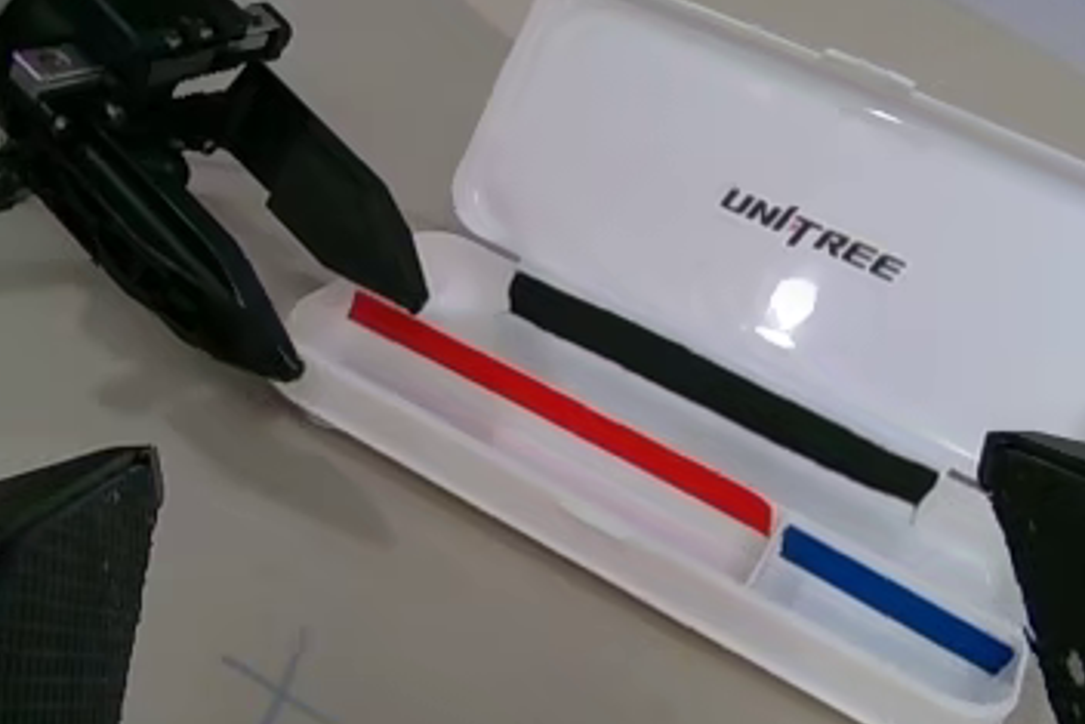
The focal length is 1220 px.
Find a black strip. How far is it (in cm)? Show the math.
Position in the image: (544, 306)
Edges: (512, 289), (925, 491)
Span in pixels = √((925 - 512)² + (491 - 289)²) = 460 px
Real span ≈ 12.6 cm
Distance = focal length × real span / span in pixels = 1220 × 12.6 / 460 = 33.4 cm
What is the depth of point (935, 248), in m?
0.308
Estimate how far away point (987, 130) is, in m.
0.297
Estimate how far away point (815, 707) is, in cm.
26.2
